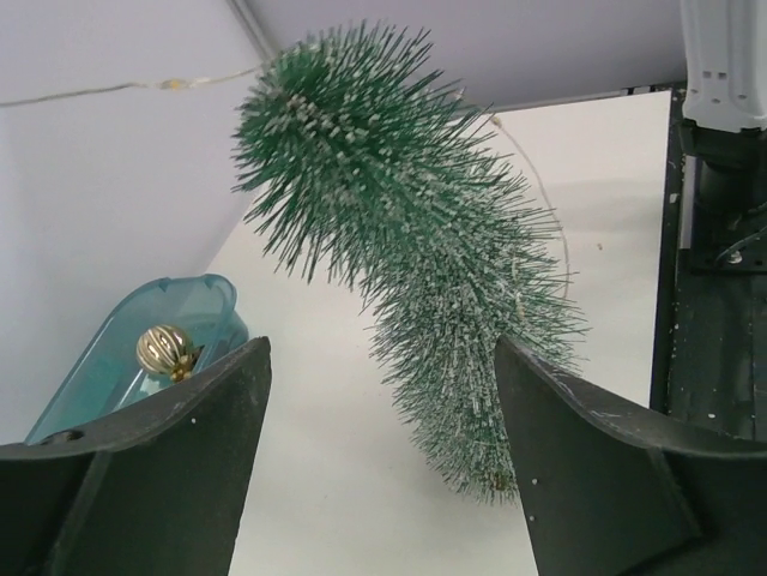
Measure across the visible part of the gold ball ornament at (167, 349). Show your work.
True size ≈ 7.1 cm
Opposite edges: (158, 375), (176, 326)
Apparent size = √((176 − 158)² + (375 − 326)²) = 52 px
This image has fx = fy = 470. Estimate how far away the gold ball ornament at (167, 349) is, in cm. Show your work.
Depth = focal length × true size / apparent size = 470 × 7.1 / 52 = 64.2 cm
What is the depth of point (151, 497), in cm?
7.4
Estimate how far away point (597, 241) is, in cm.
54.9
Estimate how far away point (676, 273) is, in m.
0.486
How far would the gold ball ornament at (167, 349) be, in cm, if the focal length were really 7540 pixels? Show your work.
Depth = focal length × true size / apparent size = 7540 × 7.1 / 52 = 1029.5 cm
